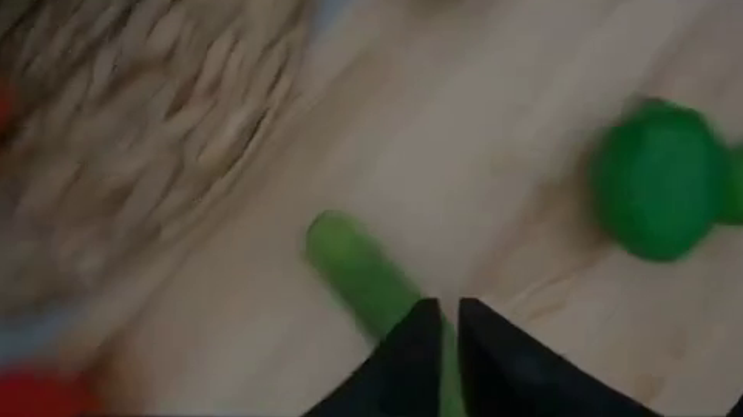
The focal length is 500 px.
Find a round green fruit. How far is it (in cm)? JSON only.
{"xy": [660, 159], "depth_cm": 25.6}
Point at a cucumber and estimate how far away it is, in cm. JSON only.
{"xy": [371, 286], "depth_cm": 26.2}
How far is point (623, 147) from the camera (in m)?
0.27
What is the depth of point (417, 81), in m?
0.28
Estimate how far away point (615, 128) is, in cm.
27.5
